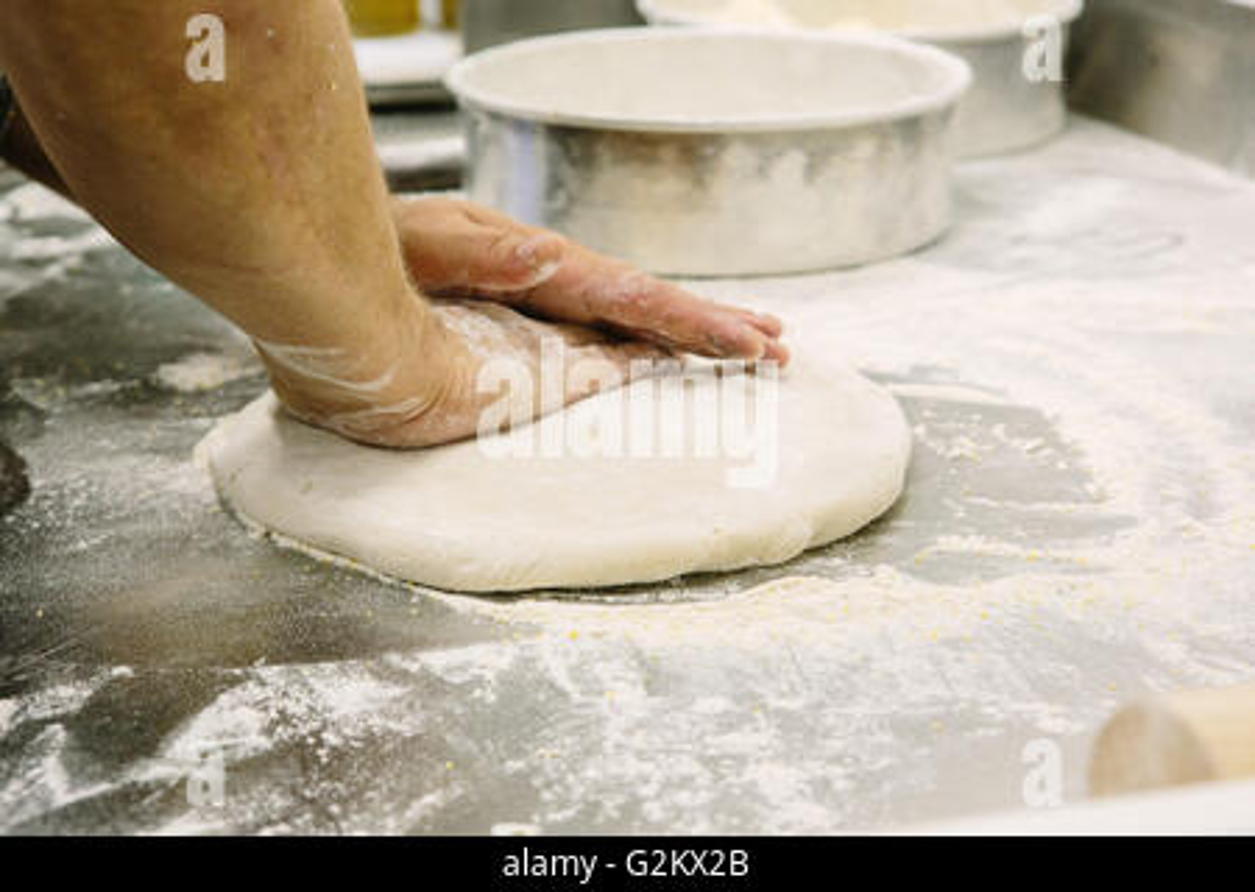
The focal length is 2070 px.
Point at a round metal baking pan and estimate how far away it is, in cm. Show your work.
Pixel: (718, 146)
Endpoints: (467, 129), (946, 157)
Size in the image = √((946 − 467)² + (157 − 129)²) = 480 px
Physical size ≈ 24.4 cm
Depth = focal length × physical size / size in the image = 2070 × 24.4 / 480 = 105.2 cm
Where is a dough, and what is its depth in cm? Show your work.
Pixel: (589, 489)
Endpoints: (232, 505), (907, 461)
Size in the image = √((907 − 232)² + (505 − 461)²) = 676 px
Physical size ≈ 25.1 cm
Depth = focal length × physical size / size in the image = 2070 × 25.1 / 676 = 76.9 cm
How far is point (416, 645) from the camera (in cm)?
71.0
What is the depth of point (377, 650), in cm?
70.7
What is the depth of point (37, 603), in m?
0.735
